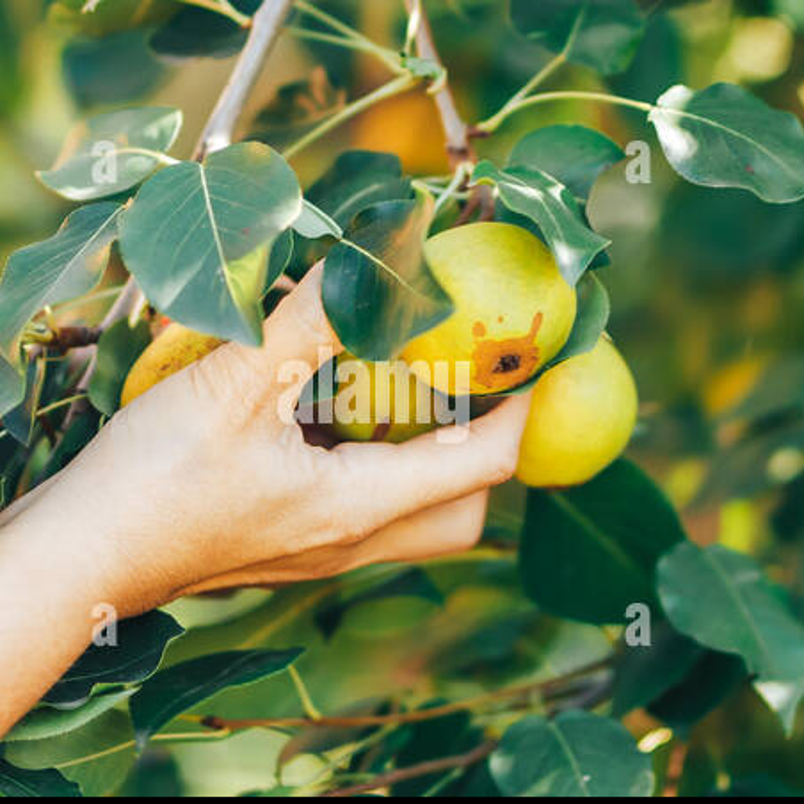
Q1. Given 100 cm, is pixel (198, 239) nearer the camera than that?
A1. yes

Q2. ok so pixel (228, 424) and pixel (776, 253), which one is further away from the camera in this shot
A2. pixel (776, 253)

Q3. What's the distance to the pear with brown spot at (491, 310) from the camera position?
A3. 61.8 cm

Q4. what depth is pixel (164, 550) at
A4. 62.6 cm

